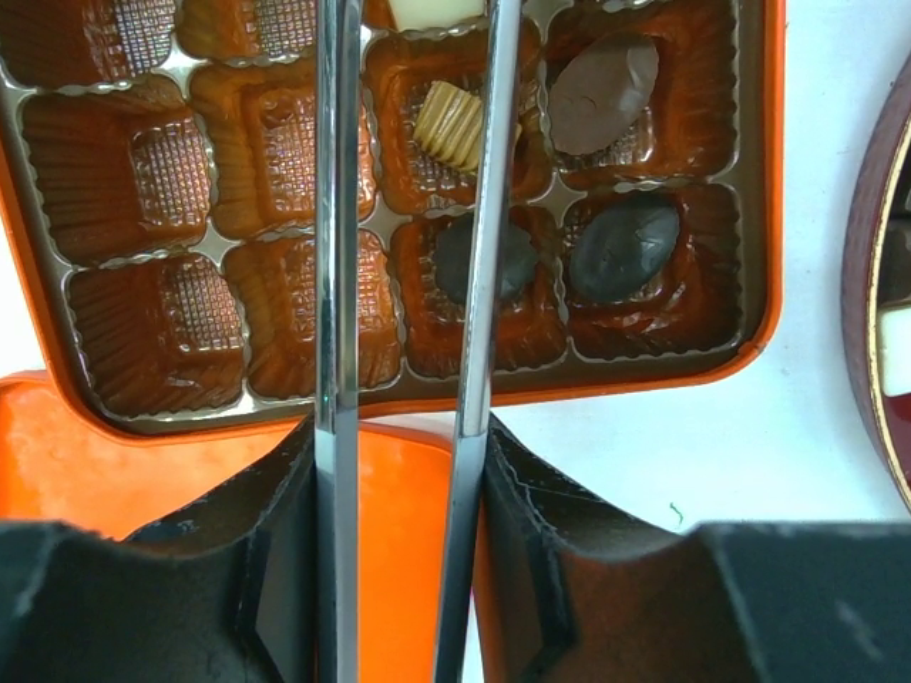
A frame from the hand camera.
1. If the gripper and the lid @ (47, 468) were listed in the camera's left-to-right order, would the lid come first?
Yes
2. Assuming x increases rightward, does the lid have a smaller x-coordinate than the image's centre pixel?
Yes
